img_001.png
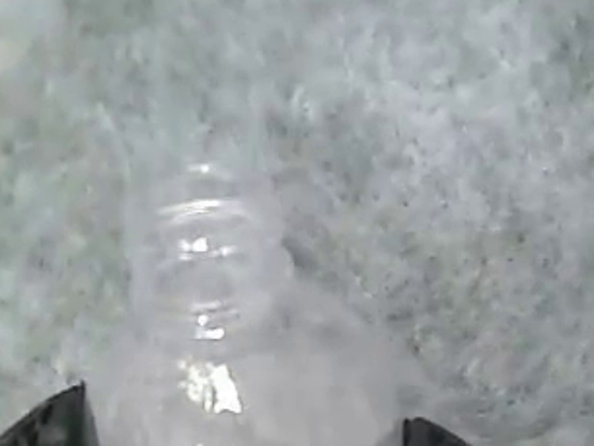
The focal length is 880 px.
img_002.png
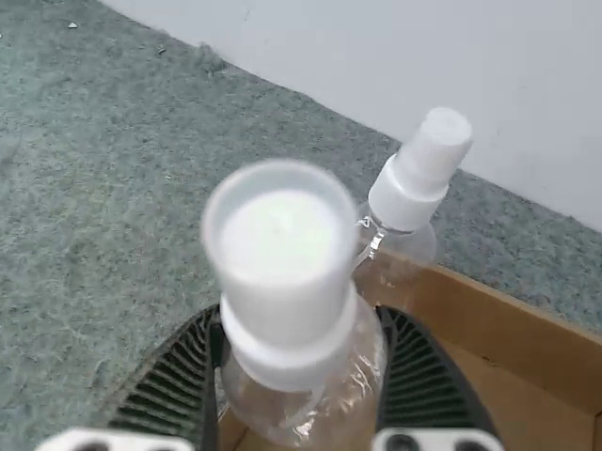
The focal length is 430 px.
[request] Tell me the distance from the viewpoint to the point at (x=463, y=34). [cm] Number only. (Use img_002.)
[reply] 33.1
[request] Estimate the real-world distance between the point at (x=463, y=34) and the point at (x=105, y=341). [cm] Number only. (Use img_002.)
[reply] 34.0
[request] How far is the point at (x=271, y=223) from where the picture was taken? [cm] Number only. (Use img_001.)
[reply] 14.8
